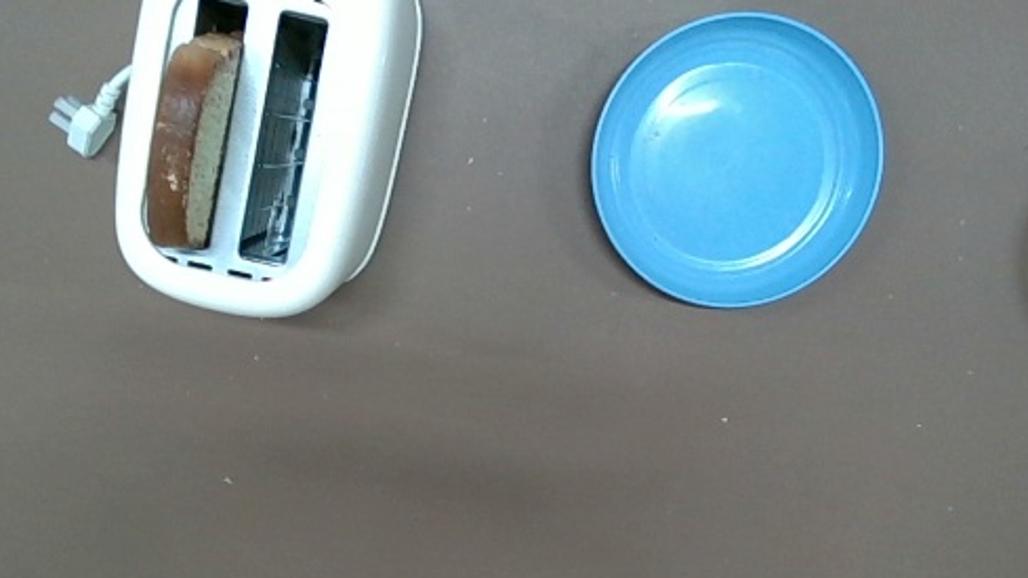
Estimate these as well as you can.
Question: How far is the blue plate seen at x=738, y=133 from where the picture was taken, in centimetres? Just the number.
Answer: 56.0

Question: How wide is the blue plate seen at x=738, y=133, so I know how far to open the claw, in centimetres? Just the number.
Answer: 19.5

